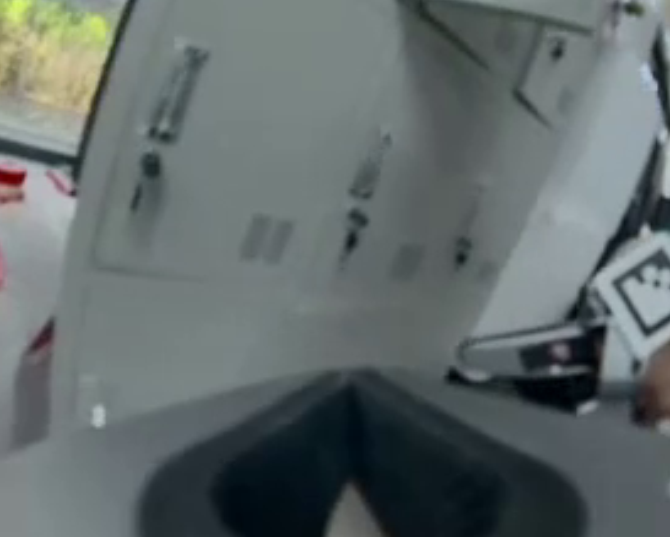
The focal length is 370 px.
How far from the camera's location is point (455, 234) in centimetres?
71.5

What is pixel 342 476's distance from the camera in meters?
0.112

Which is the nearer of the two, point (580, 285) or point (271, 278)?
point (271, 278)

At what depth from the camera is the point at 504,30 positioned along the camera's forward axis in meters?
0.517

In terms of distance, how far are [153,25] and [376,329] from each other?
0.623 metres

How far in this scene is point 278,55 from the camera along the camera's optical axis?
1.214ft

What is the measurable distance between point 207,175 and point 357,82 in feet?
0.742

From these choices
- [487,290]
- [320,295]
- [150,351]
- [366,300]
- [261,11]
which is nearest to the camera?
[261,11]

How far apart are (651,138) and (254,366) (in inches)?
57.58

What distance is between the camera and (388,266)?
0.655 meters

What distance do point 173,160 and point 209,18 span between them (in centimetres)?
15.9

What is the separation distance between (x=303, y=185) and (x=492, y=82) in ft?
1.300

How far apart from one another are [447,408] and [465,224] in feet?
2.242

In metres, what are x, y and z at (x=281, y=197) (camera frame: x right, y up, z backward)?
(-0.071, 0.091, -0.470)

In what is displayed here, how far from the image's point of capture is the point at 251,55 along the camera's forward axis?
35.6 cm

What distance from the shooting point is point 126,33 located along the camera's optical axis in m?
0.286

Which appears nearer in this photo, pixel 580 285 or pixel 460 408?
pixel 460 408

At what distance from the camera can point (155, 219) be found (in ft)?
1.314

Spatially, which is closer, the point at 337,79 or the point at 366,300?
the point at 337,79

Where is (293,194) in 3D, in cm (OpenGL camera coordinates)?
(-5.5, 9.6, -47.7)

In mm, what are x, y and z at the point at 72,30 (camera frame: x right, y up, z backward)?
(-739, 617, -756)

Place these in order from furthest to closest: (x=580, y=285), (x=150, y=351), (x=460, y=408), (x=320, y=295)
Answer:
(x=580, y=285) → (x=320, y=295) → (x=150, y=351) → (x=460, y=408)

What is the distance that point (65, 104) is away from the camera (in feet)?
2.802
